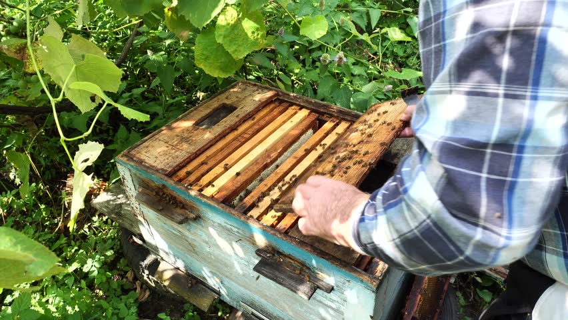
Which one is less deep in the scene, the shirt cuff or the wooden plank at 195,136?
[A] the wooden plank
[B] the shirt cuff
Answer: B
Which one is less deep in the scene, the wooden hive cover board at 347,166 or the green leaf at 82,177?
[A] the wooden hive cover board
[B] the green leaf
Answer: B
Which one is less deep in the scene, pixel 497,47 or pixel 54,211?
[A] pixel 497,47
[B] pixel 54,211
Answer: A
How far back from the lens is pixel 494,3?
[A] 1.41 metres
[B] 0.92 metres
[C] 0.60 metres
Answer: C
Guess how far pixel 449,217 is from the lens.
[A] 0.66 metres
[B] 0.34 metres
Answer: A
